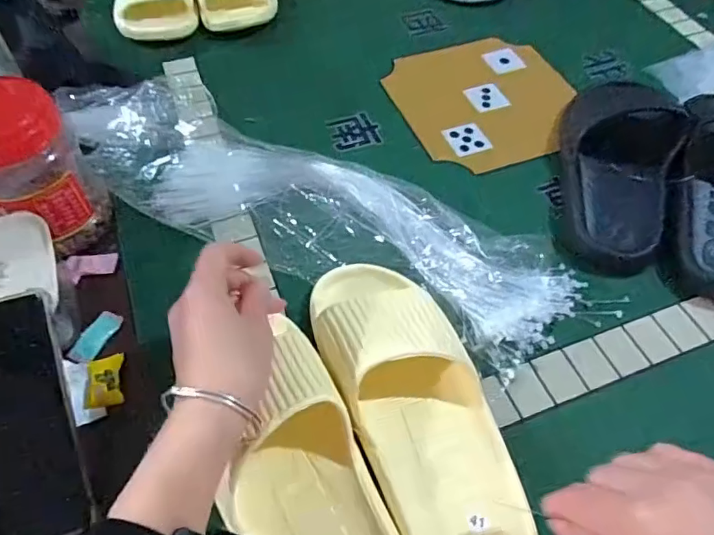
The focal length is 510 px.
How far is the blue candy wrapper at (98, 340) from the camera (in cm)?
42.5
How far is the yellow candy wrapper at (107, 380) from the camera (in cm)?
39.7
